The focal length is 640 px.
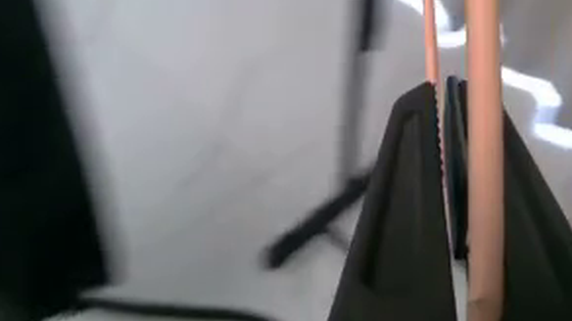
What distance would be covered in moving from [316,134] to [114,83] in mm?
495

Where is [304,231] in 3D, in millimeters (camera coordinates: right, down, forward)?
(44, 142, 1297)

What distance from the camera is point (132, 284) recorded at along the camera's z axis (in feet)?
4.20

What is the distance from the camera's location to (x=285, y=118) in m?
1.46

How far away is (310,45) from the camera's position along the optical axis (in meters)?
1.55

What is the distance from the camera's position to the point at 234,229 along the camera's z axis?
1.34 metres

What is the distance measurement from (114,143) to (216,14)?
1.382ft

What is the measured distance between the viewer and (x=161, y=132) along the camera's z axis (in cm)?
147.4

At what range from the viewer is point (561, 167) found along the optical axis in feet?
4.47

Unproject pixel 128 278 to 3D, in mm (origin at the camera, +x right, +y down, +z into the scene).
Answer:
(-292, 224, 1289)

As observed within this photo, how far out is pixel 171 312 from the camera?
1.25 m

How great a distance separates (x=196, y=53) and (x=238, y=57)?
100 millimetres

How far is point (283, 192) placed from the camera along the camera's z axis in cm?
136.7

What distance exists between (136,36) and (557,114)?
103.9cm

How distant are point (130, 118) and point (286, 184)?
40.0 centimetres

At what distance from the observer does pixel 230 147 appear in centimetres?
143.6

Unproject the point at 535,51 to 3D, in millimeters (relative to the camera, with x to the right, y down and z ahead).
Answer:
(561, -243, 1338)
